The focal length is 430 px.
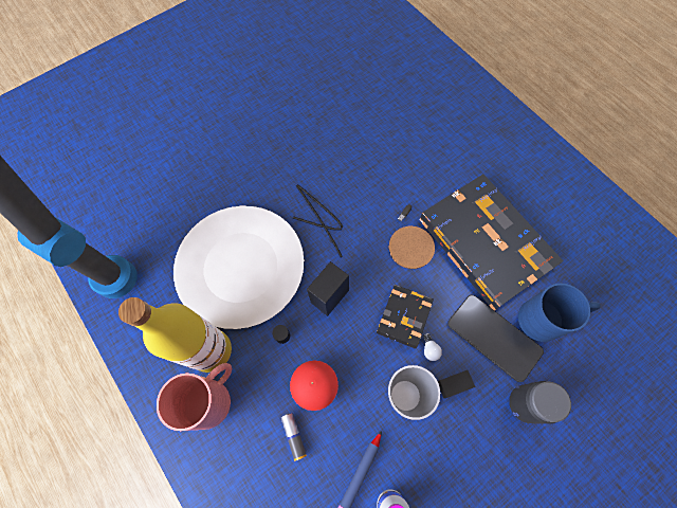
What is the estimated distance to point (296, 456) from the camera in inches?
27.04

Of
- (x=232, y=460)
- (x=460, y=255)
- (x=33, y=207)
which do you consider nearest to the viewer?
(x=33, y=207)

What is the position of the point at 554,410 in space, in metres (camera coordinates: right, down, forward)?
(0.316, 0.228, 0.632)

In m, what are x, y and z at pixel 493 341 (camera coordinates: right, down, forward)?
(0.272, 0.153, 0.758)

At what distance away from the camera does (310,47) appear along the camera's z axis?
102.0 centimetres

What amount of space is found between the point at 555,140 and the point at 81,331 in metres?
1.70

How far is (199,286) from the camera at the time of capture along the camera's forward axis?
2.638ft

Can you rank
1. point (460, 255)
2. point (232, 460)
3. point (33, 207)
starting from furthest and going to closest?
point (460, 255) → point (232, 460) → point (33, 207)

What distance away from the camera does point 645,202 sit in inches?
70.96

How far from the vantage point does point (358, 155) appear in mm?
911

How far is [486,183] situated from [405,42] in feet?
1.39

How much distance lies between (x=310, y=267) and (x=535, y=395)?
432mm

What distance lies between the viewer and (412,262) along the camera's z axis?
0.82 metres

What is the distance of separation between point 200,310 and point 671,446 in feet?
2.69

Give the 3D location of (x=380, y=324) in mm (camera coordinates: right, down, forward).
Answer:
(73, 122, 753)

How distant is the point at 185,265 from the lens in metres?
0.81

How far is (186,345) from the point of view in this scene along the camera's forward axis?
0.58m

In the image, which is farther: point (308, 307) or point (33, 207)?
point (308, 307)

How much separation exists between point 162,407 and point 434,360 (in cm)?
43.8

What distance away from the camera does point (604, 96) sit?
78.77 inches

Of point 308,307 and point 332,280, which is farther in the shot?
point 308,307

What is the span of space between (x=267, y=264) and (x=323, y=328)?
16.4 centimetres
